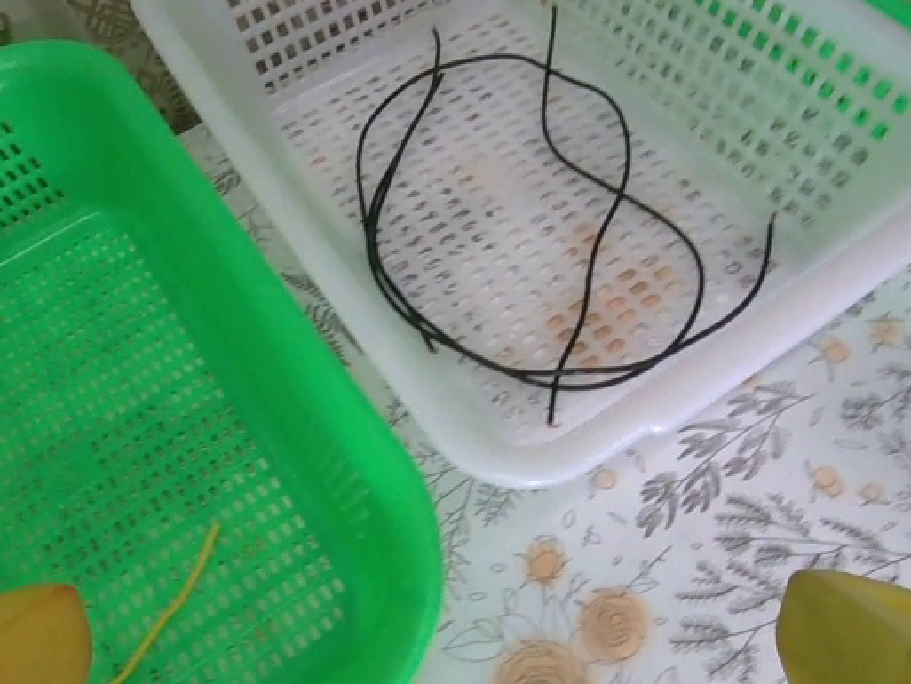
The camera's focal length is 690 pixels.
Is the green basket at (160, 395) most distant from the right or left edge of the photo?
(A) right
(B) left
A
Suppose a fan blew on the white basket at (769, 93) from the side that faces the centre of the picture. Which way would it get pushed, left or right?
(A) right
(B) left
A
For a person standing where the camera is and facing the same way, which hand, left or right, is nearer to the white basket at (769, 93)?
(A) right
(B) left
A
